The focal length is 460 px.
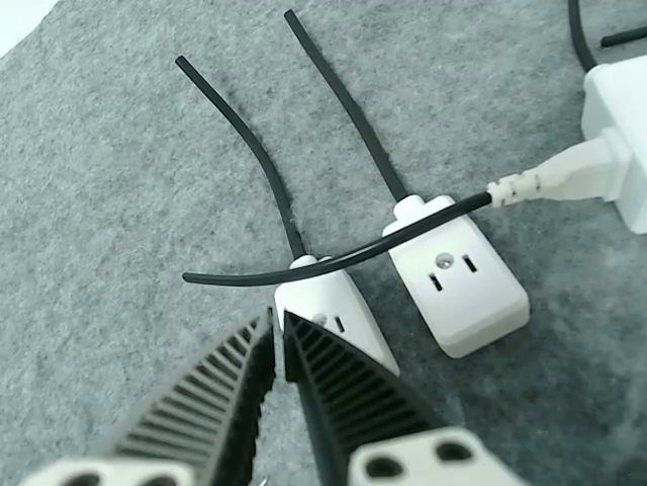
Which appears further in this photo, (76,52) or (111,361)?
(76,52)

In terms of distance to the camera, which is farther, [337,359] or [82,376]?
[82,376]

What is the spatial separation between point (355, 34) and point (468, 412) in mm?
179

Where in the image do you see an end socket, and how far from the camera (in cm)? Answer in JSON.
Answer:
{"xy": [621, 120], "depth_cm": 13.3}

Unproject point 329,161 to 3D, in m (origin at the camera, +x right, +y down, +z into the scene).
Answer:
(0.003, -0.038, 0.205)

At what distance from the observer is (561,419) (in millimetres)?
137

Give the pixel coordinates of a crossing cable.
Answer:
[338, 263]

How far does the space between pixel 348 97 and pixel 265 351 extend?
13.9 centimetres

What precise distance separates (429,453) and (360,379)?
0.084 ft

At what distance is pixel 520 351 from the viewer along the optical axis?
14.8 cm

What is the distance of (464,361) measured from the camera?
15.3 cm

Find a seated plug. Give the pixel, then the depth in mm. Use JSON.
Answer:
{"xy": [560, 179], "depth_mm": 139}

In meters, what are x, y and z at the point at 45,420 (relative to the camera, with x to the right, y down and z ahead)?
(-0.133, 0.084, 0.219)

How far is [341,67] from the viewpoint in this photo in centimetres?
22.3

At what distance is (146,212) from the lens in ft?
0.795

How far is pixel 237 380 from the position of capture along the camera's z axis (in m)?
0.094

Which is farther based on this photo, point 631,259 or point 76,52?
point 76,52

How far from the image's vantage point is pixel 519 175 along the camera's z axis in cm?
14.5

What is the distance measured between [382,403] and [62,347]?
206 mm

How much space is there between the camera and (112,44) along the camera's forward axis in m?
0.318

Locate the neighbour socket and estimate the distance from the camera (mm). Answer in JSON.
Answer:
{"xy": [461, 290], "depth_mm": 142}
